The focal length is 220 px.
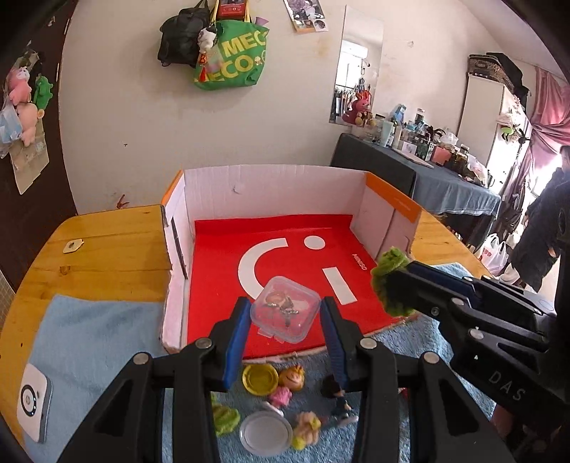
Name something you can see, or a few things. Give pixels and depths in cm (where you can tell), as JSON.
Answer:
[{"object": "yellow lid", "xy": [260, 379], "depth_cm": 16.4}, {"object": "blue towel", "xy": [89, 342]}, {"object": "doll", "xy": [290, 383], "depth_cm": 15.7}, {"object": "clear plastic case", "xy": [285, 310]}, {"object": "clear lid", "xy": [265, 433]}, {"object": "box", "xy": [271, 185], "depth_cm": 30.4}]

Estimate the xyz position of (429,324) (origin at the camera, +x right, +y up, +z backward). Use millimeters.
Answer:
(175, -94, -211)

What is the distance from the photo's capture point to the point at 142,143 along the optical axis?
951 mm

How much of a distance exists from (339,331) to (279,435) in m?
0.123

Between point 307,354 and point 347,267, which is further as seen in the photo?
point 347,267

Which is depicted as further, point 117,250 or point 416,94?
point 416,94

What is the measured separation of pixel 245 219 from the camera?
319 mm

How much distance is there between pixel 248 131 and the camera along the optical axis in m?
1.104

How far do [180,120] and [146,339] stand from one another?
118.4cm

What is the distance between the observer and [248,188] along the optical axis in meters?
0.297

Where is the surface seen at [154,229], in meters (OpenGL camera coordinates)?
(-0.231, 0.030, -0.334)

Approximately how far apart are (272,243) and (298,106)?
1105 mm

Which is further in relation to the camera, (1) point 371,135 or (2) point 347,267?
(1) point 371,135

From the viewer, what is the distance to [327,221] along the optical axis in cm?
35.9

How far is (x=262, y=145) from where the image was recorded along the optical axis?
3.879ft

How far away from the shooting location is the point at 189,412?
0.145 ft

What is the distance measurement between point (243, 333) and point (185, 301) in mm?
162

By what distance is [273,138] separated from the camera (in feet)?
3.840
